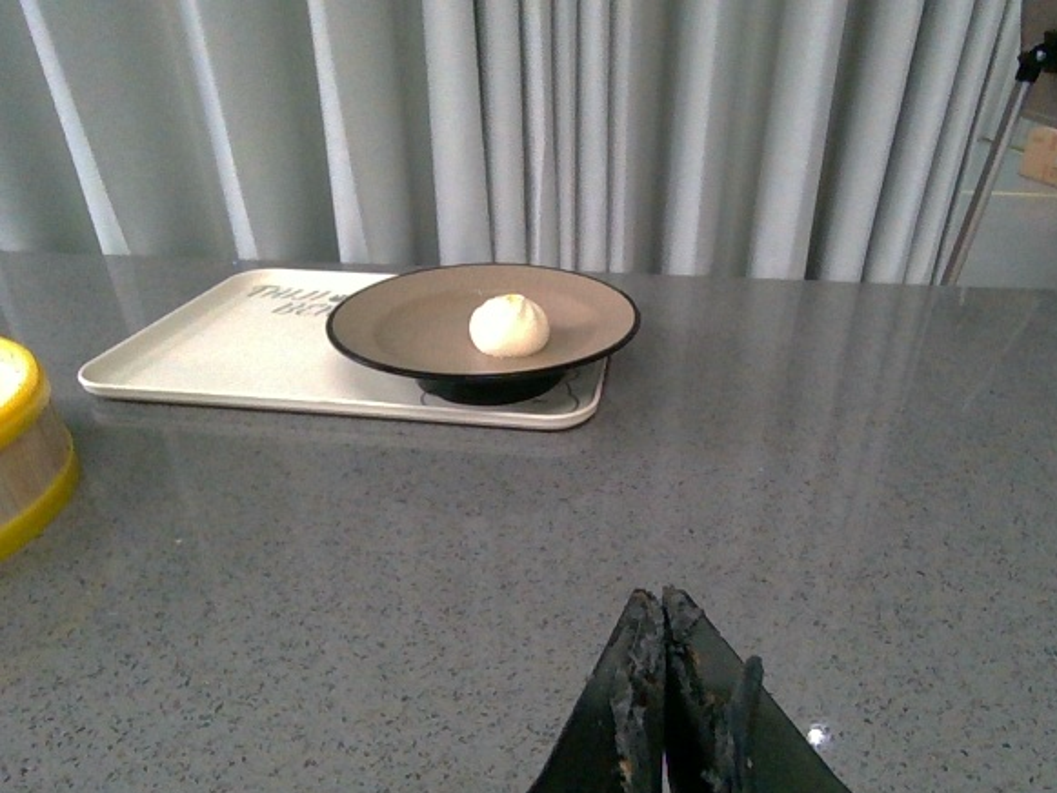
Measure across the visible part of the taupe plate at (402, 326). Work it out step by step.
Actual span ~ 22.0 cm
Edges: (328, 325), (637, 325)
Span in the image = 637 - 328 = 309 px
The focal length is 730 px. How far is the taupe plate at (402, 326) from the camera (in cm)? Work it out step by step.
Depth = focal length * actual span / span in the image = 730 * 22.0 / 309 = 52.0 cm
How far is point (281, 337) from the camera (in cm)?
59.9
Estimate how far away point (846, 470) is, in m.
0.45
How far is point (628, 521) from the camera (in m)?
0.40
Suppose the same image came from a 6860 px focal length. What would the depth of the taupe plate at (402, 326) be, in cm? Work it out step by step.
Depth = focal length * actual span / span in the image = 6860 * 22.0 / 309 = 488.4 cm
